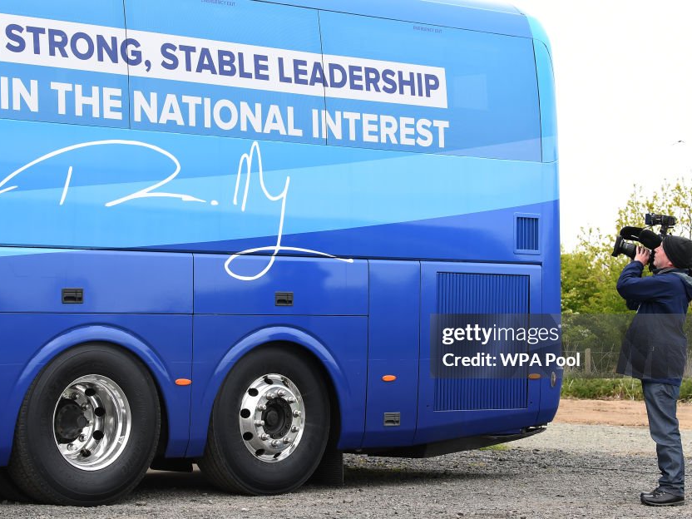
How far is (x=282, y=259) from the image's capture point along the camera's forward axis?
397 inches

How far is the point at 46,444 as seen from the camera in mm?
9072

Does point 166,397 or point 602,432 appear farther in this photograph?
point 602,432

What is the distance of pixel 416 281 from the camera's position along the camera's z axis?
10867mm

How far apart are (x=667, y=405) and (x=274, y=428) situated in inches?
122

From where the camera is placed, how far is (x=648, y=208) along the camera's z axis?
38.6 m

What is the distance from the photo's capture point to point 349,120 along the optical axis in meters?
10.6

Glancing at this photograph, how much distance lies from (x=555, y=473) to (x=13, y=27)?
6.74 m

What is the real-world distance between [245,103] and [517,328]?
3350 mm

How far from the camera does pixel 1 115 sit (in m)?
8.84

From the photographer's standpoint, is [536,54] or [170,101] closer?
[170,101]

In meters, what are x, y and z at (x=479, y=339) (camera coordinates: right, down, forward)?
(1.18, 0.71, 11.30)

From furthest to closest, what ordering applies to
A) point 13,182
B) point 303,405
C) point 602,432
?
point 602,432
point 303,405
point 13,182

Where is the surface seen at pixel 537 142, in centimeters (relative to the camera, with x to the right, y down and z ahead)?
(177, -108, 1174)

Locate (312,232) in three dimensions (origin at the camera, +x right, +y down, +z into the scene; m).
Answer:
(-0.27, -0.22, 10.27)

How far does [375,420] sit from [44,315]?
310 cm

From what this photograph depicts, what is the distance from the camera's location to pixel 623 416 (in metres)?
22.3

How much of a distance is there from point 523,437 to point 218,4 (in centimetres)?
478

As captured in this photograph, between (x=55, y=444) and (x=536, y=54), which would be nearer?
(x=55, y=444)

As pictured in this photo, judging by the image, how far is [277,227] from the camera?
10086 millimetres

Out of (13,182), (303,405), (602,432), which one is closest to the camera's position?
(13,182)

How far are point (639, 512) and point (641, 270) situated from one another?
198cm

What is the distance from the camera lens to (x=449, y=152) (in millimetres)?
11140
